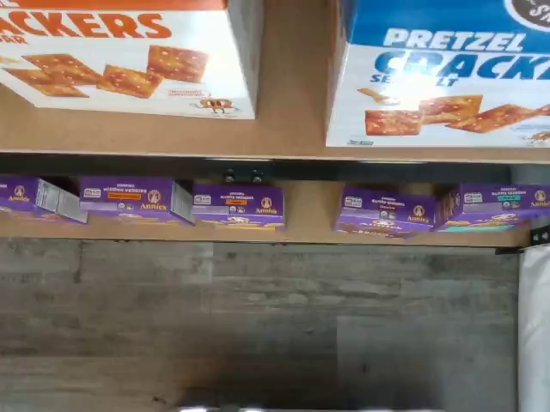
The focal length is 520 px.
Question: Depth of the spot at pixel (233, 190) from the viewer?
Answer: It's 78.2 centimeters away.

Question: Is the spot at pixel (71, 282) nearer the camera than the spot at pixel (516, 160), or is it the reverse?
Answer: The spot at pixel (516, 160).

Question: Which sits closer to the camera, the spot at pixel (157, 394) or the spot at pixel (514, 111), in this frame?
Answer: That's the spot at pixel (514, 111).

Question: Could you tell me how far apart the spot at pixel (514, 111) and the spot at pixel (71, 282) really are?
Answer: About 97.1 centimeters.

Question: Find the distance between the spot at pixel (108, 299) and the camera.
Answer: 103.3 centimeters or so.

